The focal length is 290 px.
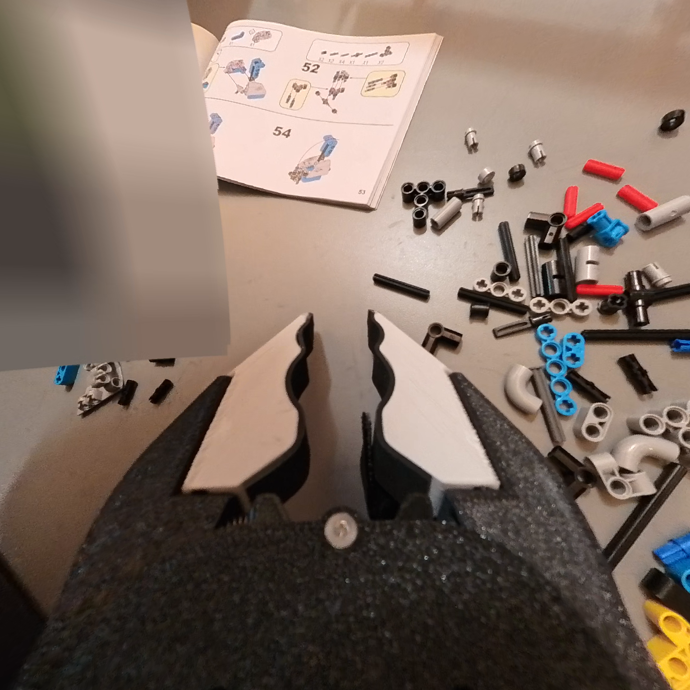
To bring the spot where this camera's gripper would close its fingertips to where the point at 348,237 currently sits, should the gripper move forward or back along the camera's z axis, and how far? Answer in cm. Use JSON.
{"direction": "forward", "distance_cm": 2.0}

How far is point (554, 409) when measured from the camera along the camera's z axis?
0.119 metres

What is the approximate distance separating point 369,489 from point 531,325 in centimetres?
10.6

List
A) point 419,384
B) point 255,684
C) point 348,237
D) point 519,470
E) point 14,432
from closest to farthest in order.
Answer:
point 255,684 → point 519,470 → point 419,384 → point 348,237 → point 14,432

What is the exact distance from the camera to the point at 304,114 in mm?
197

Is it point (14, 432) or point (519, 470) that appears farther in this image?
point (14, 432)

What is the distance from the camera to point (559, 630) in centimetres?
4.1

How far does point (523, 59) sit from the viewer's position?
0.166 meters

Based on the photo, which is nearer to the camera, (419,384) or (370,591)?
(370,591)

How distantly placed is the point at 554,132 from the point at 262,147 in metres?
0.174

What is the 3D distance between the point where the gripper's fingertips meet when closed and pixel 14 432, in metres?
0.258

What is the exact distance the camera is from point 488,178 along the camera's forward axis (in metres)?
0.151

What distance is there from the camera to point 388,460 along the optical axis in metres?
0.070

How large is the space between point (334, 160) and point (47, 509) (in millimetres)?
288

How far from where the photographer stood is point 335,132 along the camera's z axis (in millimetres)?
189

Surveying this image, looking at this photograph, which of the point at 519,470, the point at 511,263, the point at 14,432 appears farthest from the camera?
the point at 14,432

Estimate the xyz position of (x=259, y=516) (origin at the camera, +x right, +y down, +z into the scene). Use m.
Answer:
(-0.017, 0.033, 0.056)

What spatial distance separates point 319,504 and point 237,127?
0.811ft

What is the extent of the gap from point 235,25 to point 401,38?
0.429 feet

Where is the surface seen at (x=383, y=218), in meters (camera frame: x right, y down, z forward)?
(0.022, -0.073, 0.168)

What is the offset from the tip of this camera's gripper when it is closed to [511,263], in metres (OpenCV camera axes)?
(0.080, -0.024, -0.014)

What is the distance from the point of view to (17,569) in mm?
179

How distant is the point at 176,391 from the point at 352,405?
0.371 ft

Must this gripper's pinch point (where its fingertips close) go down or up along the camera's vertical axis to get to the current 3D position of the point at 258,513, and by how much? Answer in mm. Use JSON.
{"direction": "down", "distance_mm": 48}

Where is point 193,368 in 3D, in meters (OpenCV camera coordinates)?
(-0.095, 0.015, 0.180)

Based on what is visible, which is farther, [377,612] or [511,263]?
[511,263]

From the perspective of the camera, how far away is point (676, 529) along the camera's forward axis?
105 mm
